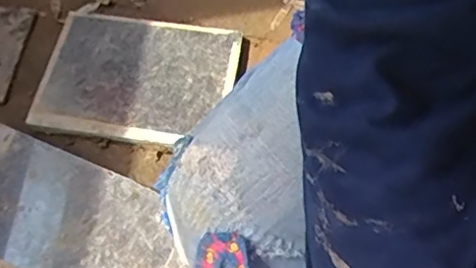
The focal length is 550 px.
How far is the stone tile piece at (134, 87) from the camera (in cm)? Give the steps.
Endpoints: (46, 66), (231, 90)
Actual size ~ 23.9 cm
Size in pixels = sqrt((231 - 46)**2 + (90 - 66)**2) = 187 px
Distance = focal length * actual size / size in pixels = 550 * 23.9 / 187 = 70.3 cm
